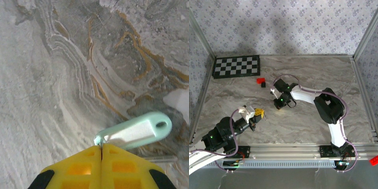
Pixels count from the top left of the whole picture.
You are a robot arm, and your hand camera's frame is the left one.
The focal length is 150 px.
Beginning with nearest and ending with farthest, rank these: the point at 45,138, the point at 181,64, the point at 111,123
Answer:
1. the point at 181,64
2. the point at 111,123
3. the point at 45,138

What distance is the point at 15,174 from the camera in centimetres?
14.9

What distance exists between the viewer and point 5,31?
0.421 ft

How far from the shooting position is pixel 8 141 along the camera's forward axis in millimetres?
146

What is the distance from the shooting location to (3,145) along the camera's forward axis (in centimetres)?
14.9

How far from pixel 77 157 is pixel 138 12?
8.8 centimetres

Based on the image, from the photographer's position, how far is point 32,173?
0.14 meters

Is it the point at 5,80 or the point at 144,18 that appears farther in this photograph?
the point at 5,80

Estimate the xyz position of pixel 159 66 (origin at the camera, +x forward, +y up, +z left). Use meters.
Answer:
(0.090, 0.016, -0.038)

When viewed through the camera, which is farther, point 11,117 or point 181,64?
point 11,117

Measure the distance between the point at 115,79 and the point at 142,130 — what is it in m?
0.04

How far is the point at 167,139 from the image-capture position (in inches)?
3.68

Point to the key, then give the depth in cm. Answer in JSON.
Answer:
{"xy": [136, 130], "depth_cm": 9.3}

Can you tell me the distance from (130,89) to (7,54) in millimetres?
107

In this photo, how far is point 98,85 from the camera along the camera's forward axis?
4.15 inches

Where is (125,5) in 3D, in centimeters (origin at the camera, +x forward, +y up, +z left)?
(9.2, 5.4, -1.9)

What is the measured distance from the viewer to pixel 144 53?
0.09 meters

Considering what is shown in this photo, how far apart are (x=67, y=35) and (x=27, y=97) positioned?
0.06 metres
